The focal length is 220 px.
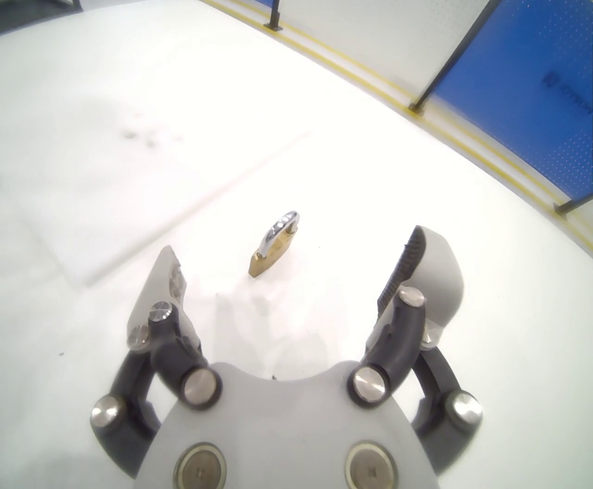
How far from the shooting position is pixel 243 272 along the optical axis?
183mm

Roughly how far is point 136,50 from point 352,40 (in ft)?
6.597

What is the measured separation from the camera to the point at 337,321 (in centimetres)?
18.3

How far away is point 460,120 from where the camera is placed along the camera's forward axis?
165.7 cm

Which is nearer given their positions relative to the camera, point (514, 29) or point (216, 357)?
point (216, 357)

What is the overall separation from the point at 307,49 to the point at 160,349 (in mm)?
2280

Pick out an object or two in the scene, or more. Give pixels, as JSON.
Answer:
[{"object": "small brass padlock", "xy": [273, 247]}]

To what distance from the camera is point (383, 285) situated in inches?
8.25

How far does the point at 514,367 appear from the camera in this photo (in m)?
0.200

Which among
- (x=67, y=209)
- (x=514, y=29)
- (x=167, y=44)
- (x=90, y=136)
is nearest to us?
(x=67, y=209)

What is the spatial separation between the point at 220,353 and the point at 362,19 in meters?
2.255

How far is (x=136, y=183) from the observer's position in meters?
0.195

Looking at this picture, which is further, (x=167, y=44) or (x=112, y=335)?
(x=167, y=44)

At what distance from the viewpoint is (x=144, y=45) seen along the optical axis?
0.303 metres

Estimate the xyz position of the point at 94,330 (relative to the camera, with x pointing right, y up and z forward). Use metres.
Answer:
(-0.131, -0.064, 0.140)

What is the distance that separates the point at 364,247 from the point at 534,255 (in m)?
0.273

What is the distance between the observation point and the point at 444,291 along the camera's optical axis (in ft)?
0.241

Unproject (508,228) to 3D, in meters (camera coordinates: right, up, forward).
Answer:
(0.309, 0.008, 0.299)
